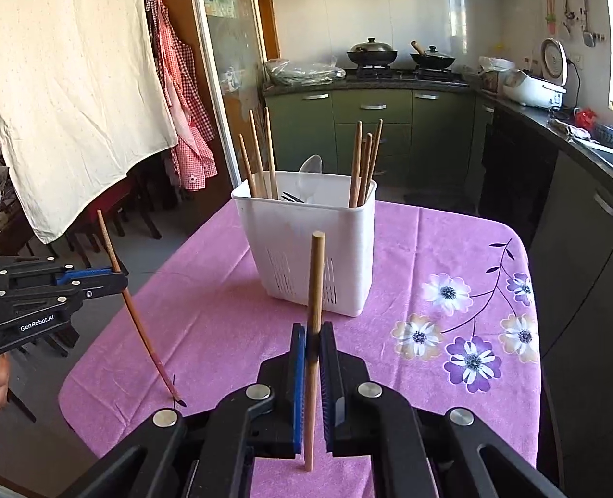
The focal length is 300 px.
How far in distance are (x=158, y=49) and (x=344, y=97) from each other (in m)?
1.054

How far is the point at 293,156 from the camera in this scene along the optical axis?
187.8 centimetres

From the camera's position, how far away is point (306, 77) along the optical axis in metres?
1.588

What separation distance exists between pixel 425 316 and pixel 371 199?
16.9 cm

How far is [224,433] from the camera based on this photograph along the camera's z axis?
6.2 centimetres

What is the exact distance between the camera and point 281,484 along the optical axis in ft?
0.677

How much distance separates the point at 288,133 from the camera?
1.770 m

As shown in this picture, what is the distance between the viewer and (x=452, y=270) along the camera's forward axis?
15.35 inches

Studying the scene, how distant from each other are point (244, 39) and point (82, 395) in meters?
1.772

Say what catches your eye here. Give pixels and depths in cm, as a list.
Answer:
- lighter chopstick (316, 292): 11.6 cm
- table (454, 259): 40.8 cm

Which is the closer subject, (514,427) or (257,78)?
(514,427)

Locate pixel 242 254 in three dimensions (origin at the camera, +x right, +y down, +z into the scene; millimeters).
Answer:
(-106, 9, 482)

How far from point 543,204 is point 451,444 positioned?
1168 mm

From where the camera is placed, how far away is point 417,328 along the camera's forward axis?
0.327m

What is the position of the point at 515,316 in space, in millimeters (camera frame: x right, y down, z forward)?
(272, 84, 308)

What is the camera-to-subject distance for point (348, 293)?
0.325m

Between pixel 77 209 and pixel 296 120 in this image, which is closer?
pixel 77 209

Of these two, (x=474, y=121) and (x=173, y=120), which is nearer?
(x=173, y=120)
